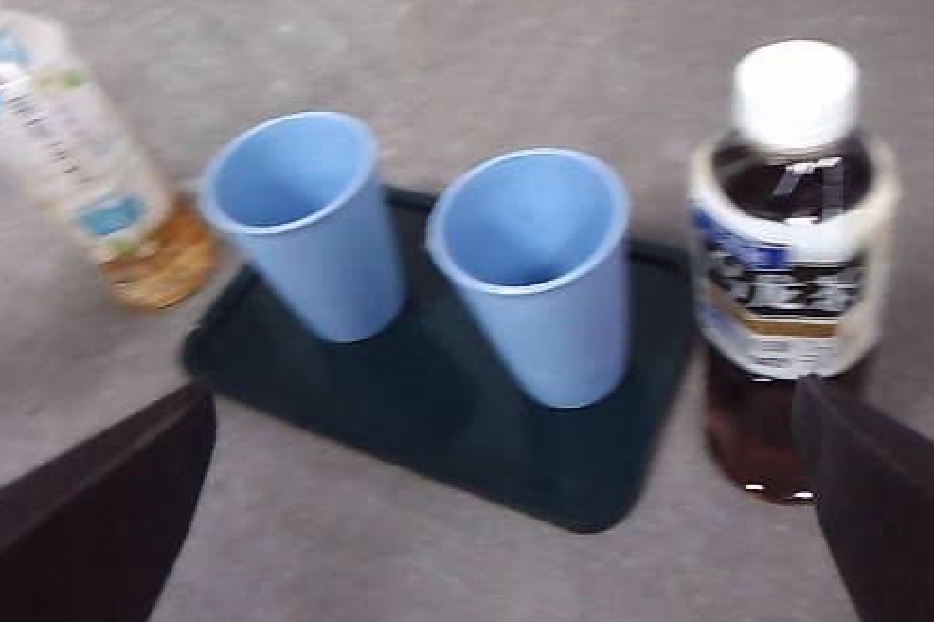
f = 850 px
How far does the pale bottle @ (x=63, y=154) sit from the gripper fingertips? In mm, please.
The gap is 375 millimetres.
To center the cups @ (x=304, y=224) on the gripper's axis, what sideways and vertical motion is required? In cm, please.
It's 9.0 centimetres left and 7.6 centimetres down in the gripper's frame.
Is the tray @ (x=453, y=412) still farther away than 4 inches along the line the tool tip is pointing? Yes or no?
yes
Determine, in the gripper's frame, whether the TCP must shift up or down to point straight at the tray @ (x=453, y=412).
Shift down.
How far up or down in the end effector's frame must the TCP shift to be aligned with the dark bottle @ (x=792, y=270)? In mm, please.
You'd move 41 millimetres down.
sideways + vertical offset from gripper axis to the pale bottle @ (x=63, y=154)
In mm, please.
Go 217 millimetres left and 60 millimetres down.
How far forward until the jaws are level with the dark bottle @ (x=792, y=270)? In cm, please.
The dark bottle @ (x=792, y=270) is 12.9 centimetres ahead.
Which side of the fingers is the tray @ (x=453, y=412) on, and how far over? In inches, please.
Estimate: 1.0 inches left.
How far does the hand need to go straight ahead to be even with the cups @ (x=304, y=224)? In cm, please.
Around 24.8 centimetres forward.
